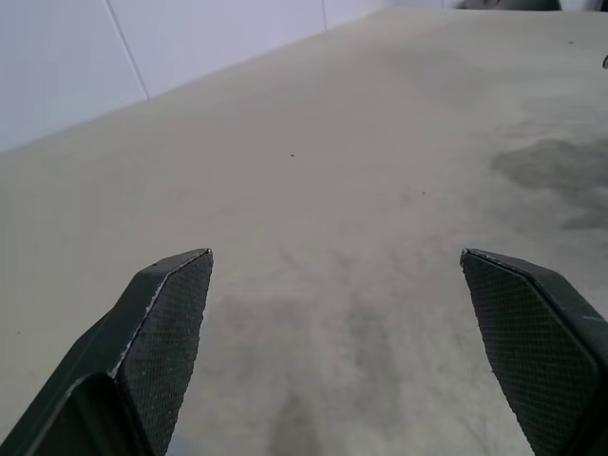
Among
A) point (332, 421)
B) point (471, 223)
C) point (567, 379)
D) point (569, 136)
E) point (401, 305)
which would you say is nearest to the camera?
point (567, 379)

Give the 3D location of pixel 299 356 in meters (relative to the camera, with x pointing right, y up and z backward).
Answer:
(-0.002, -0.062, -0.184)

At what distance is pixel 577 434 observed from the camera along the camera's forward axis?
0.061 metres

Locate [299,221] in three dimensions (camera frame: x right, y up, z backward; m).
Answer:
(-0.003, 0.006, -0.266)

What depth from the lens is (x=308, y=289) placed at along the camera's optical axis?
217 millimetres

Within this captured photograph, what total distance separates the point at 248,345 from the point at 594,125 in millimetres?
314

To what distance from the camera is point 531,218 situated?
0.227 meters

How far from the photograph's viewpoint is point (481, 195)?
0.828 feet

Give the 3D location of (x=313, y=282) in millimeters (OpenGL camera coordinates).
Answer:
(6, -31, -220)

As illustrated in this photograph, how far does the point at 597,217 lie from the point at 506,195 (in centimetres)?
5.1

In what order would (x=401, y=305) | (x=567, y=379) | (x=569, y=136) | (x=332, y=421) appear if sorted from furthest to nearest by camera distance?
(x=569, y=136) > (x=401, y=305) > (x=332, y=421) > (x=567, y=379)

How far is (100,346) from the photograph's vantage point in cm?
6.1

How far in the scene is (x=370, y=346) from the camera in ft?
0.594

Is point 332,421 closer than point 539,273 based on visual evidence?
No

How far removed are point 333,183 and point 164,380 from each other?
0.778 feet

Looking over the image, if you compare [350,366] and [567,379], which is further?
[350,366]

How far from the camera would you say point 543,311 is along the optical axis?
69 mm

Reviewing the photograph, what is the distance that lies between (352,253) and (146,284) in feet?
0.560

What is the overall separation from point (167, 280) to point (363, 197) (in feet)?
0.700

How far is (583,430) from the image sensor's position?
0.060 m

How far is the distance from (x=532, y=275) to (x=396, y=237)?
0.160 meters

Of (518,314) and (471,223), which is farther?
(471,223)

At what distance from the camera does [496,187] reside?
256 mm
